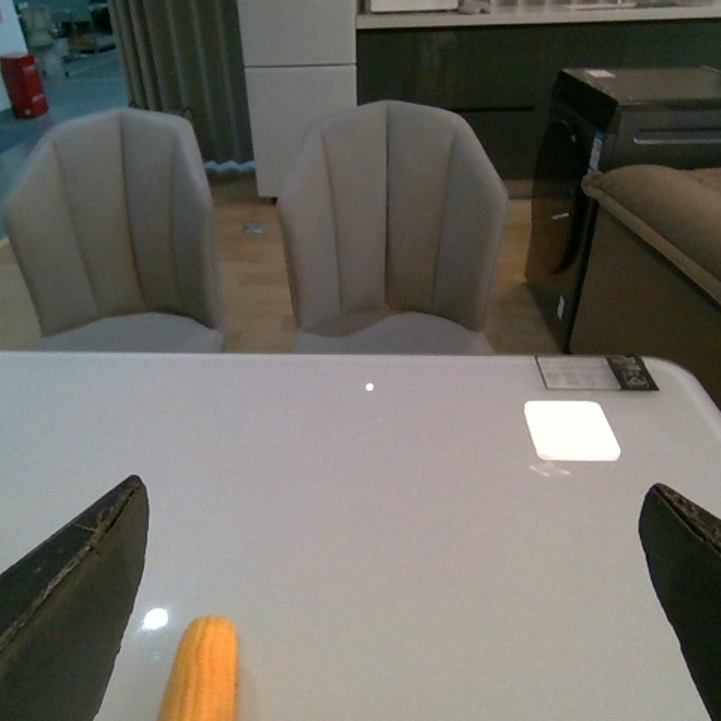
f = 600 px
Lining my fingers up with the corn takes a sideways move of 9.7 cm to the left.
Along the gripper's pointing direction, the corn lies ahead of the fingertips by 14.4 cm.
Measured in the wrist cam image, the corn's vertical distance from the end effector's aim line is 28.8 cm down.
